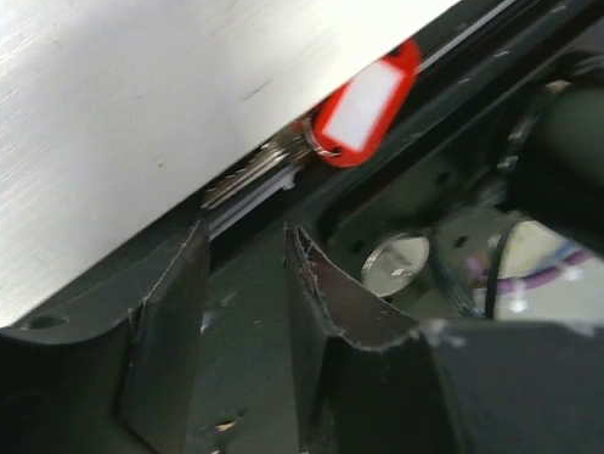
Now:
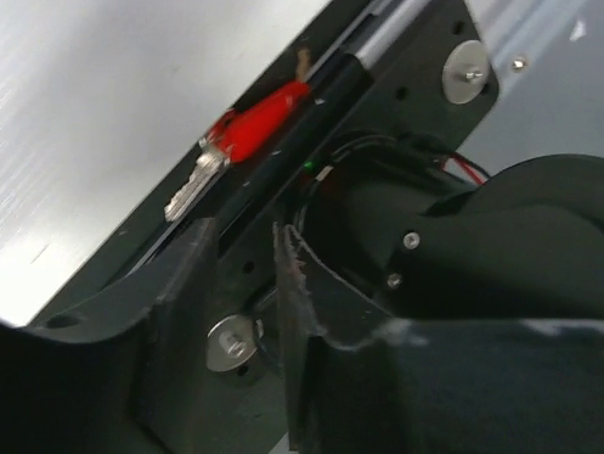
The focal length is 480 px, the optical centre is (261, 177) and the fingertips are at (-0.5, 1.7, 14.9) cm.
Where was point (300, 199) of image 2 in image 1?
[531, 108]
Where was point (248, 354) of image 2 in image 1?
[414, 275]
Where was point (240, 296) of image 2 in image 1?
[421, 211]
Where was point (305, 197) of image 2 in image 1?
[538, 108]
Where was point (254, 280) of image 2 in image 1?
[447, 192]
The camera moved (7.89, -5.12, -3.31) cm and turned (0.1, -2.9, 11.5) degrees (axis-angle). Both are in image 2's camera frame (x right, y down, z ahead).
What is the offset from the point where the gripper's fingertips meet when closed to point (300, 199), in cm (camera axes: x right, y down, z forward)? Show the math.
In image 1: (531, 108)
Lens distortion: small
Without the rotation = (531, 108) rotated by (-0.1, 2.9, -11.5) degrees = (544, 50)
Shift in x = 544 - 300 = 244 px
Pixels from centre = 544 - 261 = 283 px
Depth = (focal length * move right - pixels from centre * move ahead) / shift = (480 * 7.89 - 283 * (-3.31)) / 244 = (3787.2 - (-936.73)) / 244 = 4723.93 / 244 = 19.4 cm
Right of the camera = (x - centre x) * depth / focal length = (300 - 261) * 19.4 / 480 = 1.6 cm
Down from the camera = (y - centre y) * depth / focal length = (199 - 177) * 19.4 / 480 = 0.9 cm
From the fingertips = (right, down, depth) - fingertips = (1.6, 0.9, 19.4) - (-0.5, 1.7, 14.9) = (2.1, -0.8, 4.5) cm
Is that point where the fingertips would close? no
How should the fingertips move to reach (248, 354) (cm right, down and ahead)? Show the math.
In image 1: (414, 275)
Lens distortion: small
Without the rotation = (414, 275) rotated by (-0.1, 2.9, -11.5) degrees = (458, 242)
Shift in x = 458 - 248 = 210 px
Pixels from centre = 458 - 261 = 197 px
Depth = (focal length * move right - pixels from centre * move ahead) / shift = (480 * 7.89 - 197 * (-3.31)) / 210 = (3787.2 - (-652.07)) / 210 = 4439.27 / 210 = 21.1 cm
Right of the camera = (x - centre x) * depth / focal length = (248 - 261) * 21.1 / 480 = -0.6 cm
Down from the camera = (y - centre y) * depth / focal length = (354 - 177) * 21.1 / 480 = 7.8 cm
From the fingertips = (right, down, depth) - fingertips = (-0.6, 7.8, 21.1) - (-0.5, 1.7, 14.9) = (-0.1, 6.1, 6.2) cm
Is that point where the fingertips would close? no
